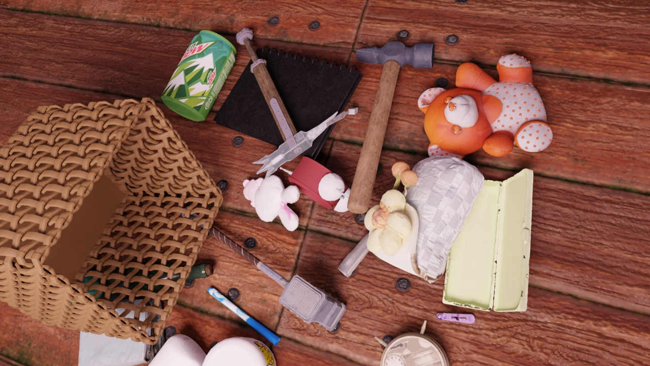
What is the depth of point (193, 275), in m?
0.71
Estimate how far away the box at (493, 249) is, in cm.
64.0
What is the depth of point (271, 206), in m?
0.72
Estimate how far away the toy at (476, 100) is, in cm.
68.4
